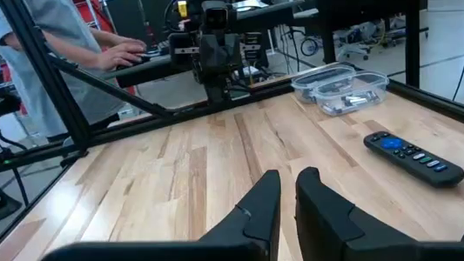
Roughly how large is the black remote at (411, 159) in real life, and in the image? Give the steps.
Physical span ≈ 13.7 cm
Opposite edges: (364, 137), (458, 182)
Span in the image = √((458 - 364)² + (182 - 137)²) = 104 px
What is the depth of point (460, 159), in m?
0.354
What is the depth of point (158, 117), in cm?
76.3
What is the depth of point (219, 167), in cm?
48.2
